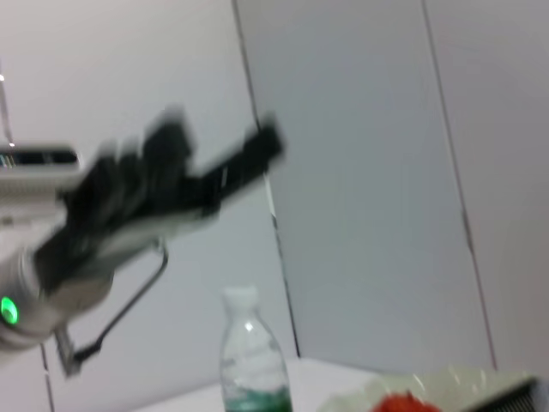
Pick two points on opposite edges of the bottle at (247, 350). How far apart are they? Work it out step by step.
Real size ≈ 5.3 cm
Endpoints: (220, 353), (280, 347)
Apparent size = √((280 − 220)² + (353 − 347)²) = 60 px
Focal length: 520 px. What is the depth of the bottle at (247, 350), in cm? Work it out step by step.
Depth = focal length × real size / apparent size = 520 × 5.3 / 60 = 45.9 cm
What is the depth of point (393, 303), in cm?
72.6
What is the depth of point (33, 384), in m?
0.737
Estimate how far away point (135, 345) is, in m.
0.806
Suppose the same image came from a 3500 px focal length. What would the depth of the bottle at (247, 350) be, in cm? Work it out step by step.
Depth = focal length × real size / apparent size = 3500 × 5.3 / 60 = 309.2 cm
